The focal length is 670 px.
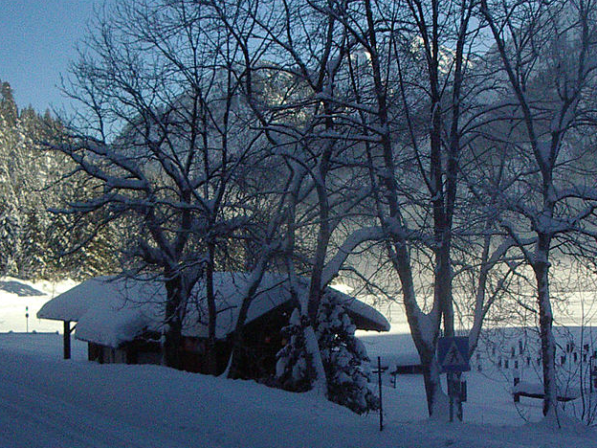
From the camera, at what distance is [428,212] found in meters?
13.4

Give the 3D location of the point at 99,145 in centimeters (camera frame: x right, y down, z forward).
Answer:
(-489, -191, 1663)

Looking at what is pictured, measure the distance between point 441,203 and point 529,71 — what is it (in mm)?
2847

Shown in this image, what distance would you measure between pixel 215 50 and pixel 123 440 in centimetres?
946

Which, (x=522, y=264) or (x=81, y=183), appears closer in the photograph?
(x=522, y=264)

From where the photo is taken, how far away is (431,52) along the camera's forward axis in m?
13.3

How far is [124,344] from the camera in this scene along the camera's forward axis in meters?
20.1

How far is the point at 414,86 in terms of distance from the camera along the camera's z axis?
45.3ft

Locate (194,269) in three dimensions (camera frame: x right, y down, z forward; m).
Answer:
(-2.52, 1.11, 16.23)

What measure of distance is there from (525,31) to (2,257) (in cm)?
7660

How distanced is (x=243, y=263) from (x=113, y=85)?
19.0 feet

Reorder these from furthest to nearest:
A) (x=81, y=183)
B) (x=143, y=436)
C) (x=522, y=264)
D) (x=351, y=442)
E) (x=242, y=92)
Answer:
(x=81, y=183) > (x=242, y=92) > (x=522, y=264) > (x=143, y=436) > (x=351, y=442)

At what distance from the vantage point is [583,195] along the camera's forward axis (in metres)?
11.4

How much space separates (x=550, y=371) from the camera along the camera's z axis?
37.3 ft

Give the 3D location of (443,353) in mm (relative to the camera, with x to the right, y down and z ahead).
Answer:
(2199, 1968, 10051)

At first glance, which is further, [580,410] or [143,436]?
[580,410]

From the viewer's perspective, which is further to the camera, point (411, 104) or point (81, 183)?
point (81, 183)

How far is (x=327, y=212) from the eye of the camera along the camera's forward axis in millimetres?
14018

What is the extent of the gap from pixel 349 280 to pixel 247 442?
7.41 m

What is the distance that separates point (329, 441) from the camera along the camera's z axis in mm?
8856

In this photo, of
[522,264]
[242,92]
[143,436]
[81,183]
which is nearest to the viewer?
[143,436]

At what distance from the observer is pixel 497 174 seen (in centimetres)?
1474

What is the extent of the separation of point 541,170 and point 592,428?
462 centimetres
